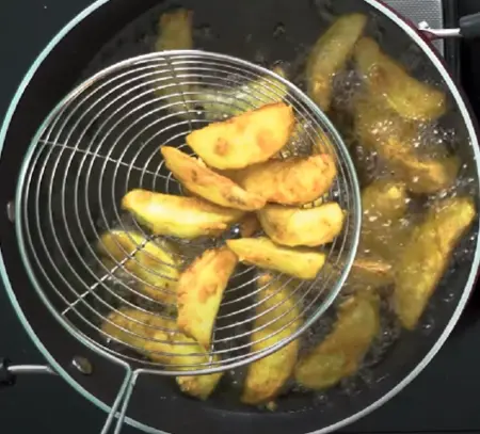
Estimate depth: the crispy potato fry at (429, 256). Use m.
0.605 meters
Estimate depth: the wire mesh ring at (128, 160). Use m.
0.641 meters
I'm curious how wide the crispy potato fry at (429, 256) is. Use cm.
2.3 centimeters
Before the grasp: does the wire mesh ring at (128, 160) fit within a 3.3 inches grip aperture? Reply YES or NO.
NO
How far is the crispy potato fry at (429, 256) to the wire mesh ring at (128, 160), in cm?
17.2 centimeters
